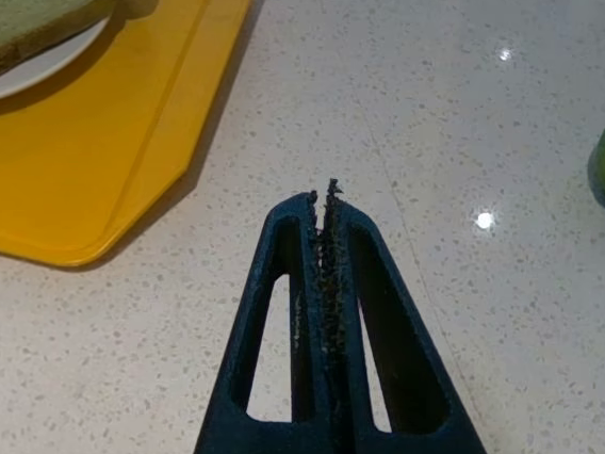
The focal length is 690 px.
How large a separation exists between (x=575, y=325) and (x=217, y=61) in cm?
25.1

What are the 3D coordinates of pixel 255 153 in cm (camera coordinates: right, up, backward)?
(-2.8, 4.2, -39.6)

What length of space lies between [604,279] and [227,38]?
259 mm

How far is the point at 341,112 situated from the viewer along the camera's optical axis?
41.9cm

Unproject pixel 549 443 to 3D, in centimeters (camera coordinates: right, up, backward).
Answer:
(11.6, -10.3, -32.6)

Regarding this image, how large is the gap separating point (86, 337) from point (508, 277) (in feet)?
0.717

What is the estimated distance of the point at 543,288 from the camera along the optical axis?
14.41 inches

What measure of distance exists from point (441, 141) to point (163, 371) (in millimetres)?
213

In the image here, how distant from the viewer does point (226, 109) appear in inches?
16.30

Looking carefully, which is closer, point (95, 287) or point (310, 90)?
point (95, 287)

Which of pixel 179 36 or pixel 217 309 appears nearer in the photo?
pixel 217 309

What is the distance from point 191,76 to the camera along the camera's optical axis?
1.340 feet

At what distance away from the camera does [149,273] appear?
13.59 inches

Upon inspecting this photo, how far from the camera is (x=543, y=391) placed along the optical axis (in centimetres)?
33.9

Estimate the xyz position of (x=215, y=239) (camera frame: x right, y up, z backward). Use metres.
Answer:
(-0.047, -0.007, -0.361)

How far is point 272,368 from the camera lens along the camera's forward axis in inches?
12.87

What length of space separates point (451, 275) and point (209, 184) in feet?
0.461

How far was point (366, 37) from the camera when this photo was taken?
455 millimetres

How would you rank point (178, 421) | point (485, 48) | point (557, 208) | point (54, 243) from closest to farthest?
point (178, 421) → point (54, 243) → point (557, 208) → point (485, 48)

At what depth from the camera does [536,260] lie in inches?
14.70

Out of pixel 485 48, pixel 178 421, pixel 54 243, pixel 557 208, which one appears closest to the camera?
pixel 178 421

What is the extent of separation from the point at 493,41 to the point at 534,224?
0.145 meters

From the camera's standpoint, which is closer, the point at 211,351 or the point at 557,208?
the point at 211,351
